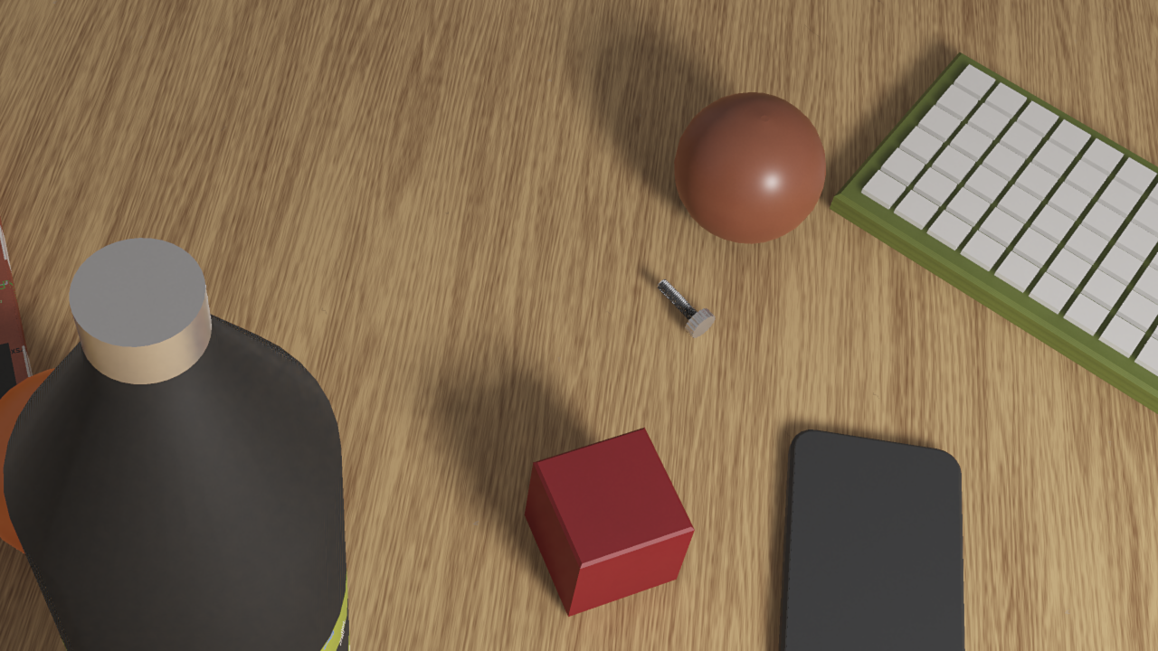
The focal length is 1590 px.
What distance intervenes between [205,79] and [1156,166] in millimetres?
486

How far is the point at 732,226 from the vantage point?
740 mm

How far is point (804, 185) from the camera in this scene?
2.403 feet

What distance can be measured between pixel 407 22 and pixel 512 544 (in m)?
0.306

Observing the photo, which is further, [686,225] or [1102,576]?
[686,225]

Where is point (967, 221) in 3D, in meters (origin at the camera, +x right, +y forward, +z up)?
(0.191, 0.781, 0.051)

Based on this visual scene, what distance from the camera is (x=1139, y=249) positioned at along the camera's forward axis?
30.73 inches

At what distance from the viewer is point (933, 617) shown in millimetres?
669

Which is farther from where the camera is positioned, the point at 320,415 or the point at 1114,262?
the point at 1114,262

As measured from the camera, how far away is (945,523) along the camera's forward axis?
69.5cm

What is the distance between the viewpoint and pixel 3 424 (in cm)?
60.8

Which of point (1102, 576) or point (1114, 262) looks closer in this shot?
point (1102, 576)

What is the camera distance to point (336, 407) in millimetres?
705

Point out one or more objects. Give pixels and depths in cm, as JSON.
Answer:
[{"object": "bottle", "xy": [178, 474], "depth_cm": 38.3}, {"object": "ball", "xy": [750, 167], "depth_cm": 72.3}]

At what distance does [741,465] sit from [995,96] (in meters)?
0.260

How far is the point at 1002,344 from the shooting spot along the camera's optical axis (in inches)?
29.97

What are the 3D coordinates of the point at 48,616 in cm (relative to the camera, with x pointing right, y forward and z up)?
(-21.3, 63.8, -11.7)

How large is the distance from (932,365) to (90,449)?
466 millimetres
